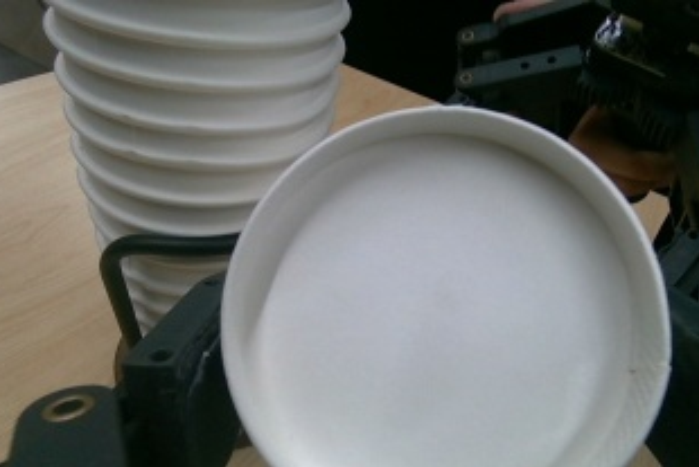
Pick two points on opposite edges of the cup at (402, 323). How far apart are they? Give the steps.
True size ≈ 6.5 cm
Edges: (222, 323), (668, 323)
Size in the image = 668 - 222 = 446 px
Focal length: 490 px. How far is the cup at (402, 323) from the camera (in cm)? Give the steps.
Distance = focal length × true size / size in the image = 490 × 6.5 / 446 = 7.1 cm
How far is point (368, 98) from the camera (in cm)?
54.3
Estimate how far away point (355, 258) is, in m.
0.078
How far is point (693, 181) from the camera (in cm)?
16.0
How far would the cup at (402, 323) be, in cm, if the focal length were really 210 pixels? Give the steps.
Distance = focal length × true size / size in the image = 210 × 6.5 / 446 = 3.1 cm
